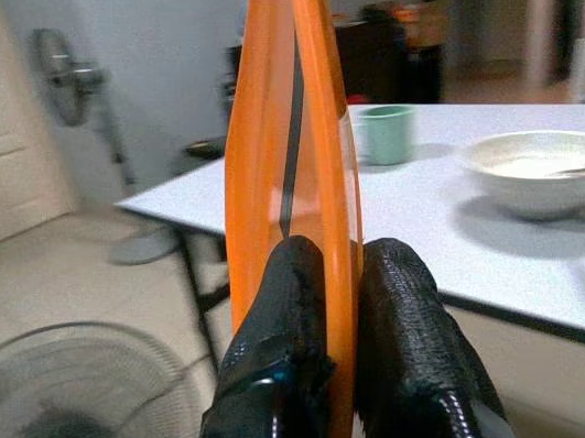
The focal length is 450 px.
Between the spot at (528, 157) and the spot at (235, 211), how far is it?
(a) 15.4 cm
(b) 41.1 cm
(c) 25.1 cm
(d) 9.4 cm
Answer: b
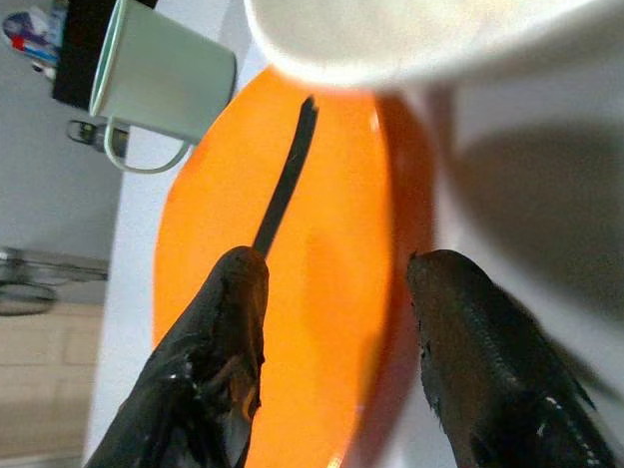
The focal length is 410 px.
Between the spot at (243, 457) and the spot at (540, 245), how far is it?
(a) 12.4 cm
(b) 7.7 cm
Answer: b
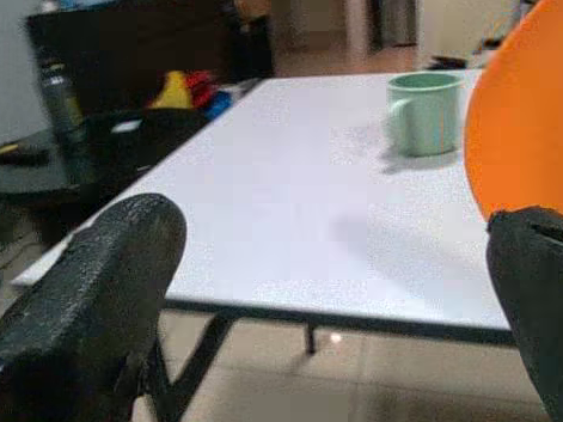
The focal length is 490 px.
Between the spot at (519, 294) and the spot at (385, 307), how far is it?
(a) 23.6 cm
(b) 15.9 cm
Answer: a
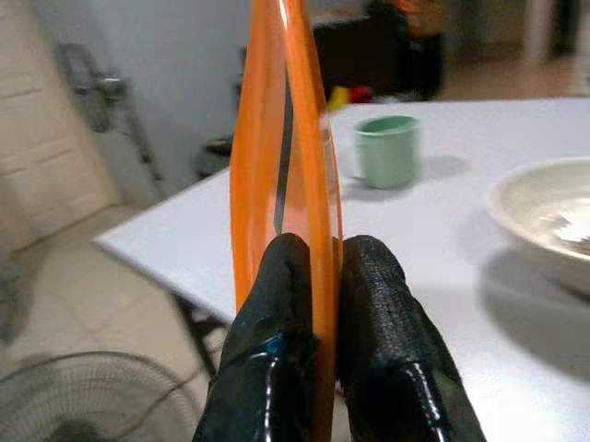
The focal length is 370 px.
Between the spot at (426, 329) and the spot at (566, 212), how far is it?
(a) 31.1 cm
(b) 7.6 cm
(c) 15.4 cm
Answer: a
